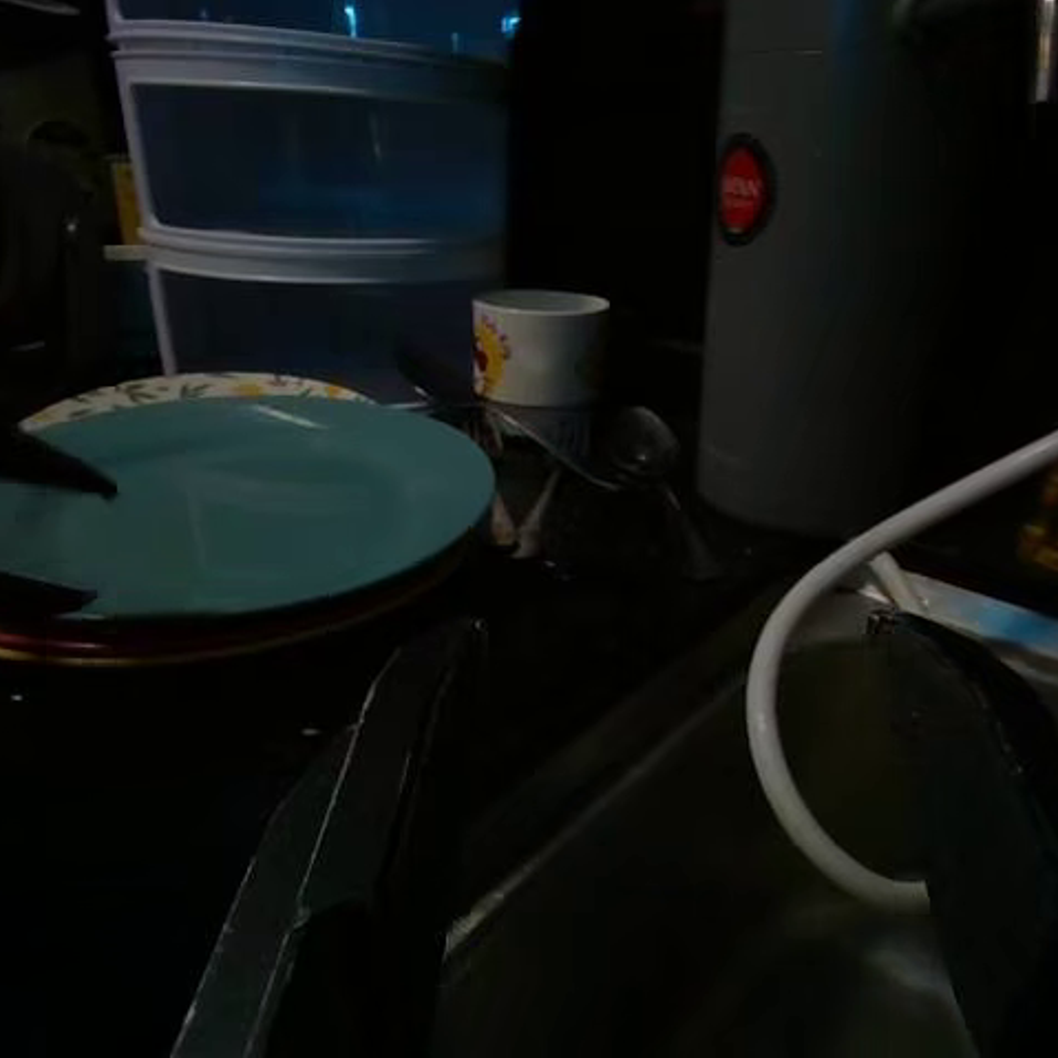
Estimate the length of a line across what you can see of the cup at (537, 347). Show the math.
Actual size ≈ 7.7 cm
Edges: (475, 347), (604, 347)
Size in the image = 604 - 475 = 129 px
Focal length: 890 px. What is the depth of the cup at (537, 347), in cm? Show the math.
Distance = focal length · actual size / size in the image = 890 · 7.7 / 129 = 53.1 cm
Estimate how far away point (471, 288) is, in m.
0.556
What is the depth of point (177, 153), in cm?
51.0
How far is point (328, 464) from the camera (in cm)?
41.5
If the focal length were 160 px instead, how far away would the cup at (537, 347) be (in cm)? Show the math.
Distance = focal length · actual size / size in the image = 160 · 7.7 / 129 = 9.6 cm
